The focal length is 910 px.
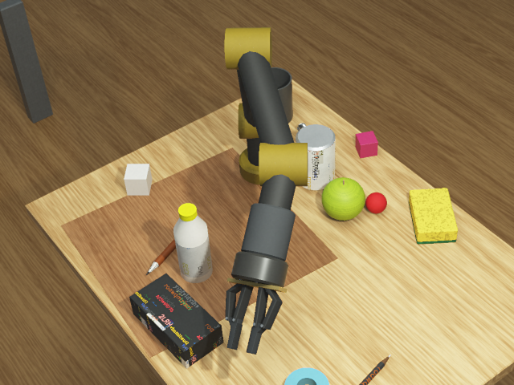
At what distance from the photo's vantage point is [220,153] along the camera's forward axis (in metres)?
1.839

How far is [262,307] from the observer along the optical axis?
4.413 ft

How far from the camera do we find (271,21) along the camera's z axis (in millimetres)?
3789

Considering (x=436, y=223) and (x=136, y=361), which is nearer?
(x=436, y=223)

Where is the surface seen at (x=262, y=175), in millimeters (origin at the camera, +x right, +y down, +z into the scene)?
(8, -26, 1371)

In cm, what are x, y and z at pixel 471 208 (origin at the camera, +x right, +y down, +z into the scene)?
(69.5, 5.3, 296.3)

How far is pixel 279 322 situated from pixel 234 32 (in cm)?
48.6

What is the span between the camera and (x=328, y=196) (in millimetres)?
1652

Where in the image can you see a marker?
(163,256)

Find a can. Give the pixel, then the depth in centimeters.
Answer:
(319, 155), 168.2 centimeters

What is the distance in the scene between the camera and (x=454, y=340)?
58.50 inches

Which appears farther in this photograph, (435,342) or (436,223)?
(436,223)

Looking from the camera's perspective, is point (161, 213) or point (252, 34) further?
point (161, 213)

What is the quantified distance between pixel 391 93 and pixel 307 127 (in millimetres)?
1758

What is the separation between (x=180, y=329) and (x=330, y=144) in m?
0.455

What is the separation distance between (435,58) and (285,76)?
1815 mm

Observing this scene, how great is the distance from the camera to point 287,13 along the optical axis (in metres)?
3.825

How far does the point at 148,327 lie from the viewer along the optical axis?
4.997ft

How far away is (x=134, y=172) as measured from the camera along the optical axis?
1.750 meters
